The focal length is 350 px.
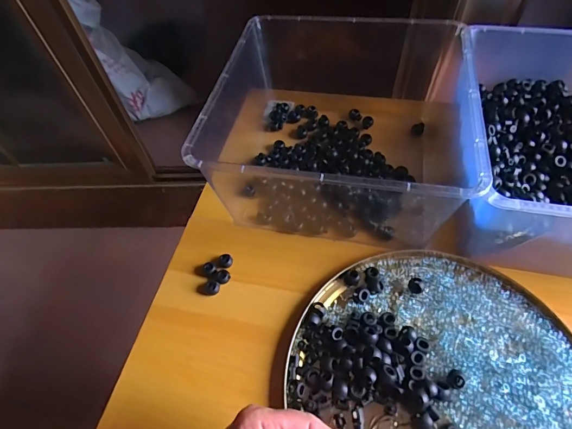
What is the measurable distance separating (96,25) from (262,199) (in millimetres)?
1033

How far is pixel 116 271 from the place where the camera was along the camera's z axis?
114.7 centimetres

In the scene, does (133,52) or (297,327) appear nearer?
(297,327)

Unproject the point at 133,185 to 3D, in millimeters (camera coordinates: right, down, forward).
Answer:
(-505, -94, 1167)

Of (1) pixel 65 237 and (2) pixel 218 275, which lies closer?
(2) pixel 218 275

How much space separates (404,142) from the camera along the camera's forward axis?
537 millimetres

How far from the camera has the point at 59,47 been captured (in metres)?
0.785

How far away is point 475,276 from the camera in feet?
1.348

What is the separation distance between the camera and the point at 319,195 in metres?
0.477

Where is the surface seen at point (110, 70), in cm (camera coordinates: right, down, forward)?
(-55.0, -45.1, 111.0)

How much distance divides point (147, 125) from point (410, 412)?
1287 mm

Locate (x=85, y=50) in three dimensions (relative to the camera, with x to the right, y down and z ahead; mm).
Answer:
(-467, -382, 822)

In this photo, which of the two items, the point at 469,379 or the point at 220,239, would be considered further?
the point at 220,239

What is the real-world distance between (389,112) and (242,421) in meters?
0.491

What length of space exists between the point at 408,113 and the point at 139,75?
40.31 inches

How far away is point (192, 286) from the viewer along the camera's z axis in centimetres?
43.3

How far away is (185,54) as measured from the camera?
1422mm

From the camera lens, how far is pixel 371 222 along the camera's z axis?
1.489 ft

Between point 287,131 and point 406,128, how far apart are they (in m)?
0.188

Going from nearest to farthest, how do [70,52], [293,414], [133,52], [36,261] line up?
[293,414] → [70,52] → [36,261] → [133,52]

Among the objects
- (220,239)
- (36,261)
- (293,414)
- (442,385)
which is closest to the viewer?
(293,414)

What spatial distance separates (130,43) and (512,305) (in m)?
1.413

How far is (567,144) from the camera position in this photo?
445 mm
